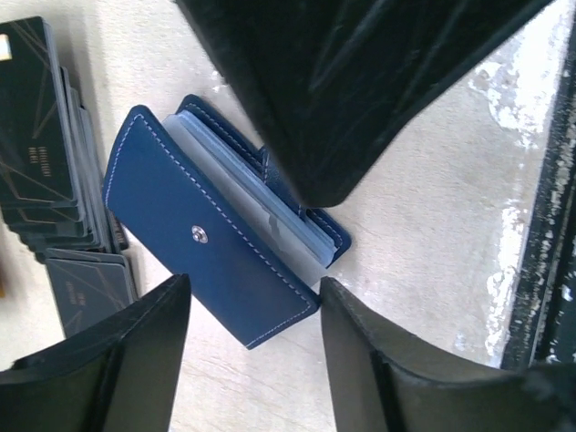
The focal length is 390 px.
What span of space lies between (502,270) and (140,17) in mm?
203

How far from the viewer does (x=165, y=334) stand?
10.0 cm

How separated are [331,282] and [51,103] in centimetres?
15.5

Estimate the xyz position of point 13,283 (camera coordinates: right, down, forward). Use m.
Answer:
(-0.178, 0.044, 0.245)

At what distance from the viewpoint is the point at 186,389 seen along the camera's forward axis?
0.751 ft

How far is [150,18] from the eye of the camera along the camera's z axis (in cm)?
18.4

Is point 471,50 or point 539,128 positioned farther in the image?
point 539,128

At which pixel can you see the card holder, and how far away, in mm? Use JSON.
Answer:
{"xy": [214, 248], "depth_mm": 162}

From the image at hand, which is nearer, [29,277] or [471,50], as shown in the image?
[471,50]

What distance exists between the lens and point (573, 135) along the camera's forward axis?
154 millimetres

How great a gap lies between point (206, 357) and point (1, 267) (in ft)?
0.487

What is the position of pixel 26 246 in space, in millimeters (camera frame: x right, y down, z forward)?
(-162, 19, 234)

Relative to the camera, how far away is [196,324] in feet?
0.712

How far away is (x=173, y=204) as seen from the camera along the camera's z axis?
0.161m

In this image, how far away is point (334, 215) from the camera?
18.5cm

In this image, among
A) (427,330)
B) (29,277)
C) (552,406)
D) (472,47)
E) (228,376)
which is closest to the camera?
(552,406)

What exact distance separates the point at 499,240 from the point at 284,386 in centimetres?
13.1

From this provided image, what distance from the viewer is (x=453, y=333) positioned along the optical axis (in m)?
0.183
